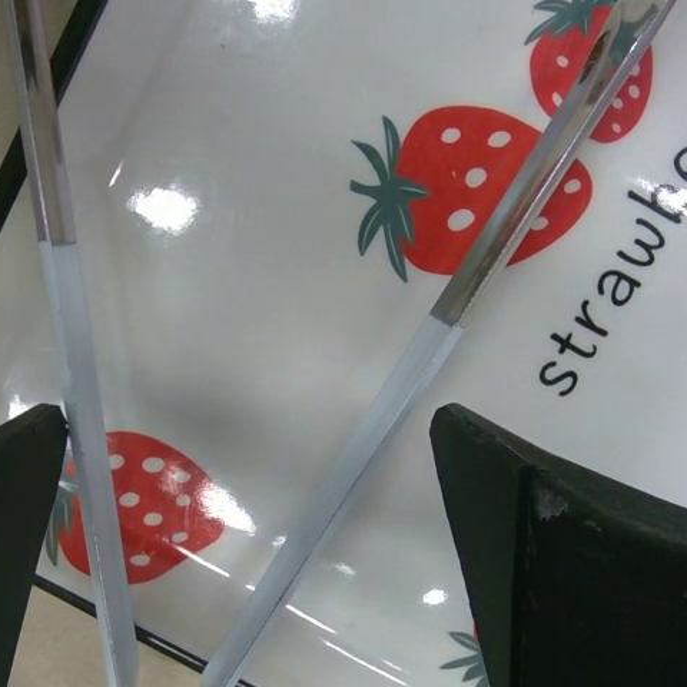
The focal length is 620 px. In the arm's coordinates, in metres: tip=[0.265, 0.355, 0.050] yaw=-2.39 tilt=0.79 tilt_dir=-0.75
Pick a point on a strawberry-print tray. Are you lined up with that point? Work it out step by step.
Strawberry-print tray: pixel (252, 288)
Spot straight below the gripper: (258, 394)
Gap right in the image ≈ -0.001 m
Gap up in the image ≈ 0.031 m
Image right, in the arm's axes = (cos(yaw), sin(yaw)) = (cos(-2.39), sin(-2.39)) = (-0.731, -0.683)
Image up, in the arm's axes = (-sin(yaw), cos(yaw)) = (0.683, -0.731)
Move = gap right * image right + gap up * image up = -0.001 * (-0.731, -0.683) + 0.031 * (0.683, -0.731) = (0.022, -0.022) m
Target = tip + move = (0.265, 0.355) + (0.022, -0.022) = (0.287, 0.333) m
Length of the move = sqrt(0.022^2 + (-0.022)^2) = 0.031 m
Lined up (within 0.02 m)? 0.031 >= 0.02, so no
